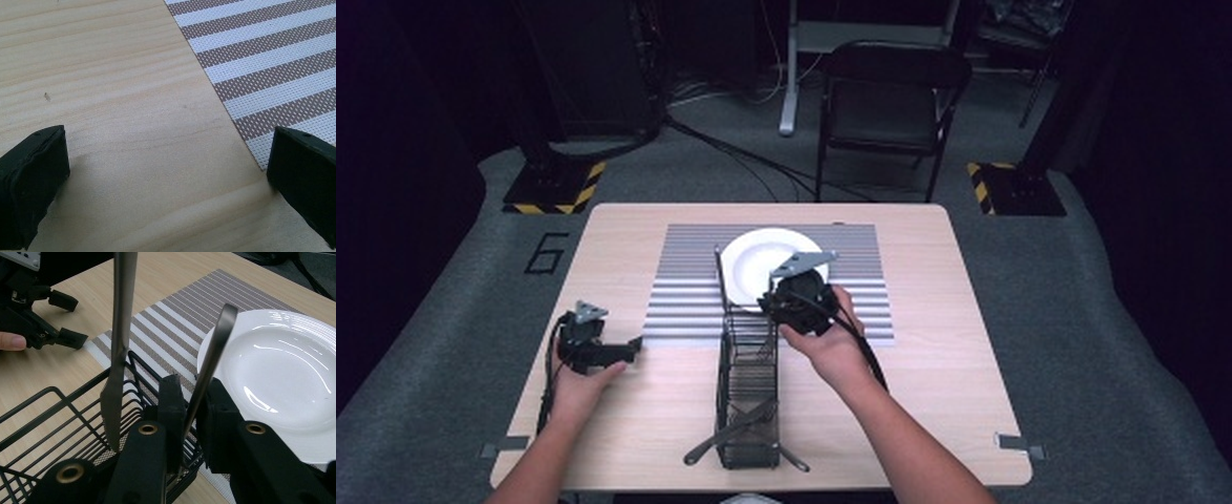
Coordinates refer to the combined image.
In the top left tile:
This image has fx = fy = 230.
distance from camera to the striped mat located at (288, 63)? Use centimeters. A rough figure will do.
13 cm
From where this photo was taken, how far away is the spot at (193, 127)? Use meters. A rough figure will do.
0.11 m
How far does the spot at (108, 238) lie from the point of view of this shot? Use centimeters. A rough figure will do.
9 cm
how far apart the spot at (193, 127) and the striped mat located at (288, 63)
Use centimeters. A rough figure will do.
7 cm
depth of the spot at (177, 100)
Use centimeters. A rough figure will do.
12 cm
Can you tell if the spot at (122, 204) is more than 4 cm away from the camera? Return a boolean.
True
